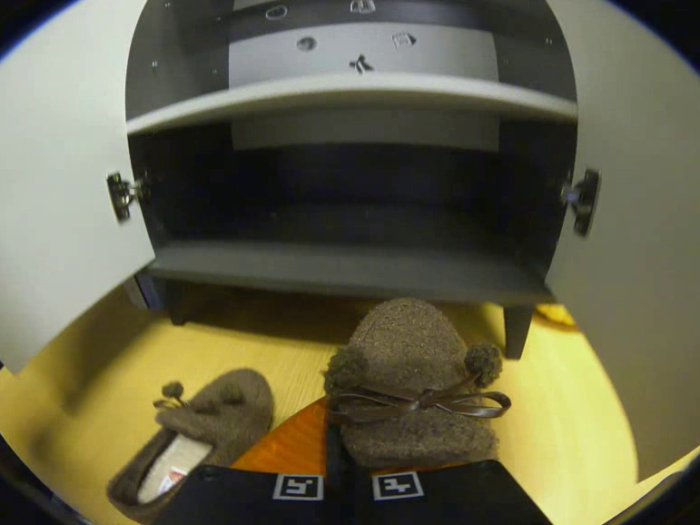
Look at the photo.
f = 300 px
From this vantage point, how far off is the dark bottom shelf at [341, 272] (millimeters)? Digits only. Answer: 274
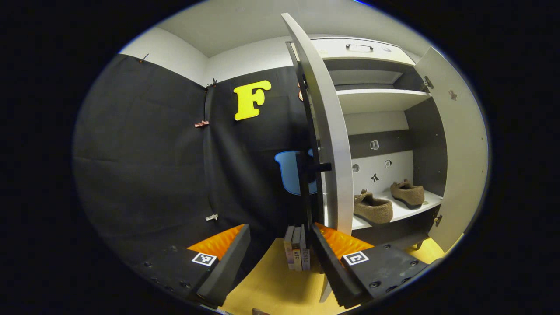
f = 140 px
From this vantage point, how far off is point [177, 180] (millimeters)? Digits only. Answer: 642
